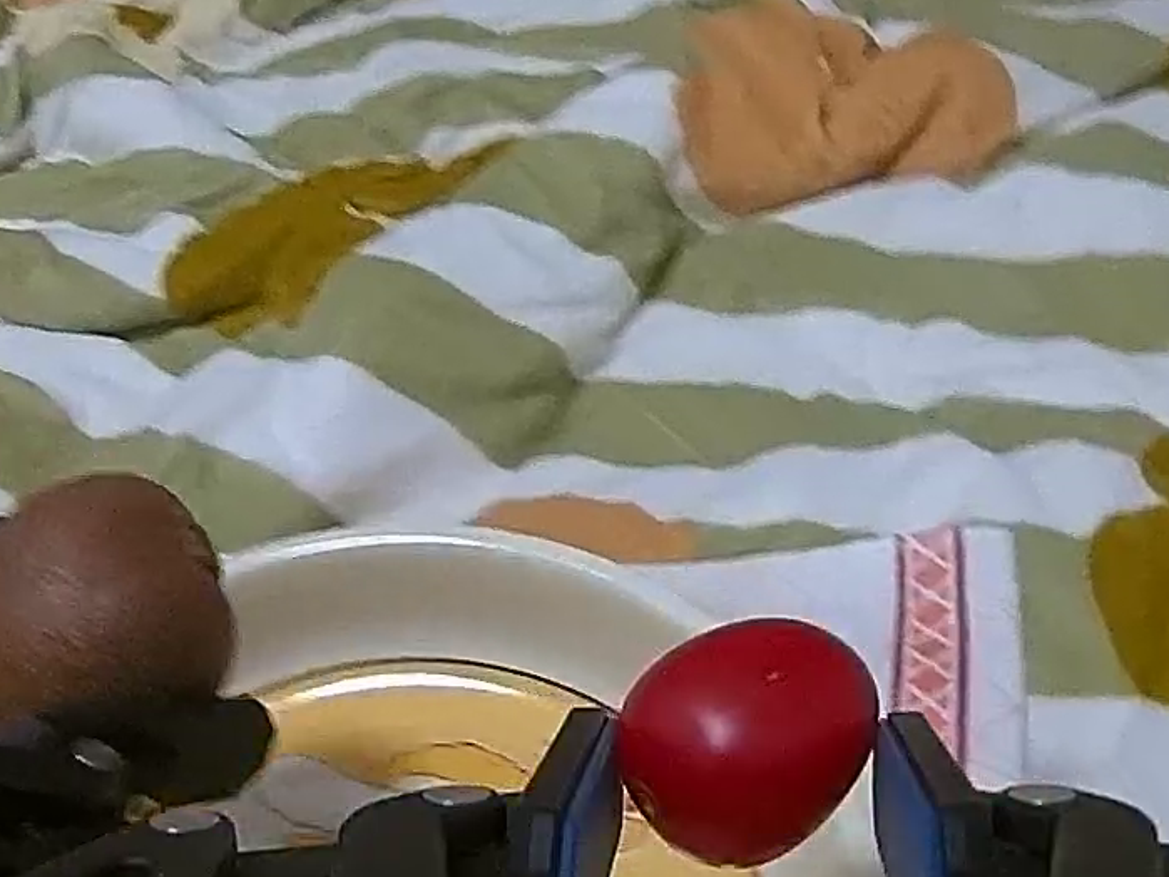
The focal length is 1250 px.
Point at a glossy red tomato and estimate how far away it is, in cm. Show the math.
Pixel: (751, 738)
Edge pixels: (653, 827), (840, 640)
Size in pixels = √((840 − 653)² + (827 − 640)²) = 264 px
Physical size ≈ 3.1 cm
Depth = focal length × physical size ÷ size in pixels = 1250 × 3.1 ÷ 264 = 14.7 cm
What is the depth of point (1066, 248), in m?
0.693
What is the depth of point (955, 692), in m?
0.282
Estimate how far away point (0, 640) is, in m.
0.171
